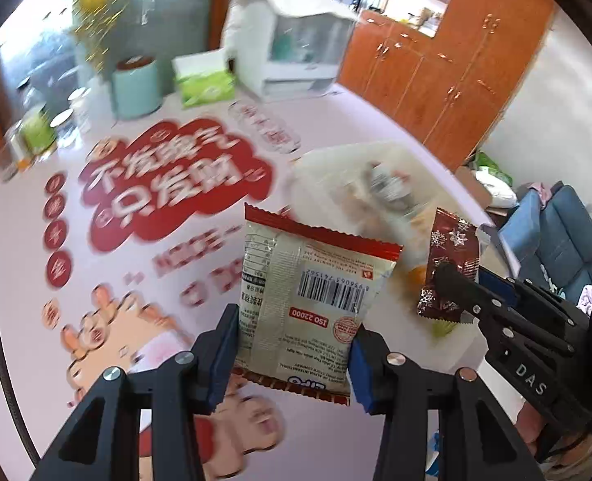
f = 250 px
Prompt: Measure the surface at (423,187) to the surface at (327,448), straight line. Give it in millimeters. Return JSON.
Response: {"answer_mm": 424}

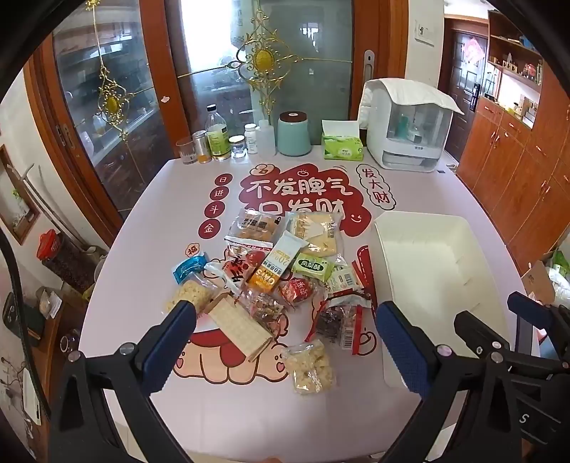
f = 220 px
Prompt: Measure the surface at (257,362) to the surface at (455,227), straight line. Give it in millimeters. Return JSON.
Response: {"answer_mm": 489}

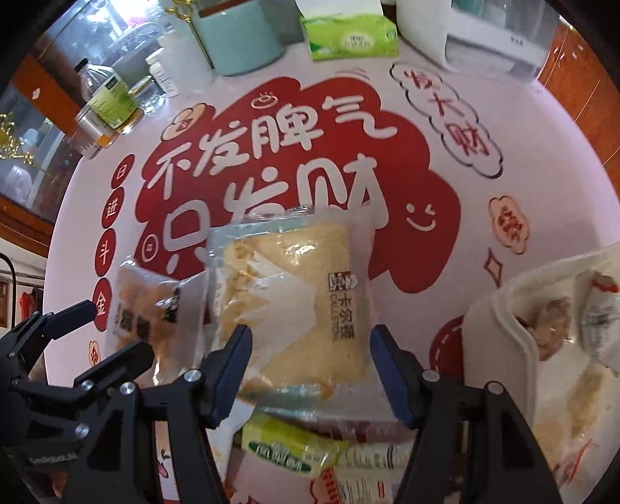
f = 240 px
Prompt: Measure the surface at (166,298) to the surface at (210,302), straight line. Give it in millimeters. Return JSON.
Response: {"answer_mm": 33}

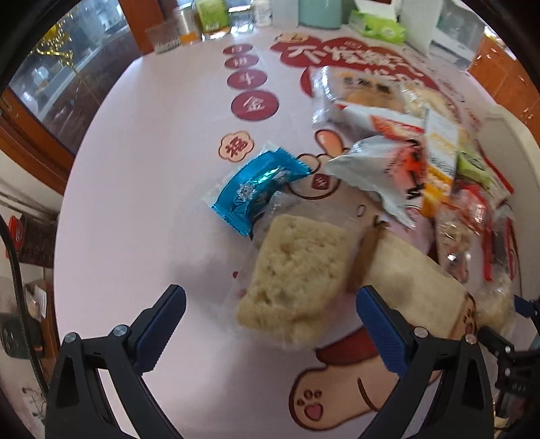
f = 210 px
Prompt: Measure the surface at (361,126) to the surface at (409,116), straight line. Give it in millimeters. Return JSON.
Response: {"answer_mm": 70}

